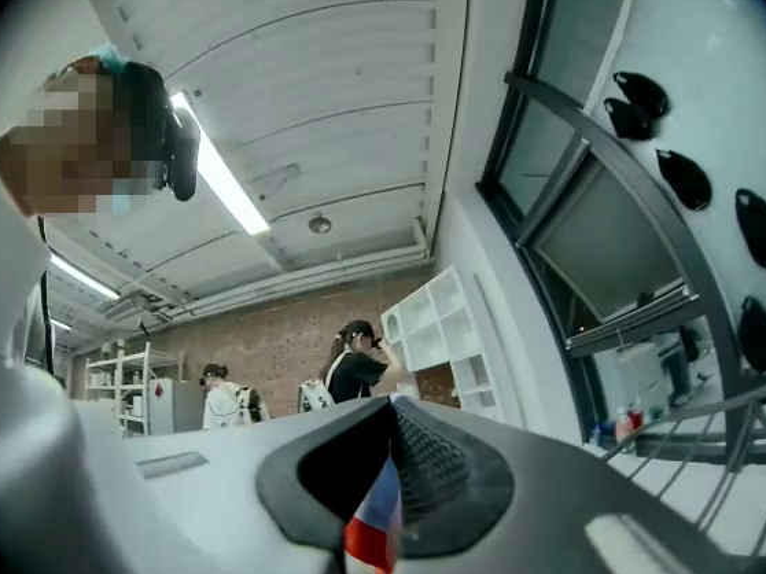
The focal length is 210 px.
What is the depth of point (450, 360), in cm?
143.6
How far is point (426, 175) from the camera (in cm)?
181.0
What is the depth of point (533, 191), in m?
1.225
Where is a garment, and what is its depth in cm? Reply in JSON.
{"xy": [358, 372], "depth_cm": 101.0}
